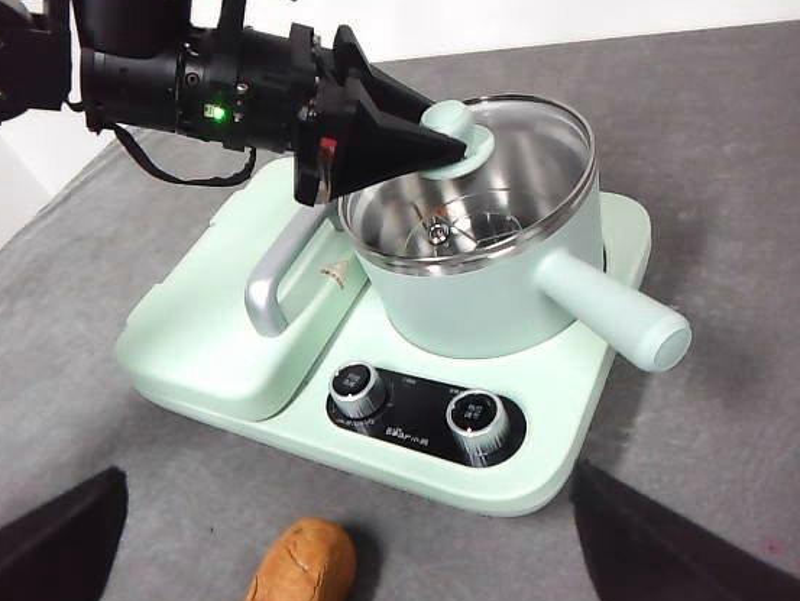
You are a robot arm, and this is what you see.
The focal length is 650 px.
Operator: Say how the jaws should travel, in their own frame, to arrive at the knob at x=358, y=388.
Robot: 0.5 centimeters to the right, then 11.2 centimeters down, then 26.6 centimeters forward
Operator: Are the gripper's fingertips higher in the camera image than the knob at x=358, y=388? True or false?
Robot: false
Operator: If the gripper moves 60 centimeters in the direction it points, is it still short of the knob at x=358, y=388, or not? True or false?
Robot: false
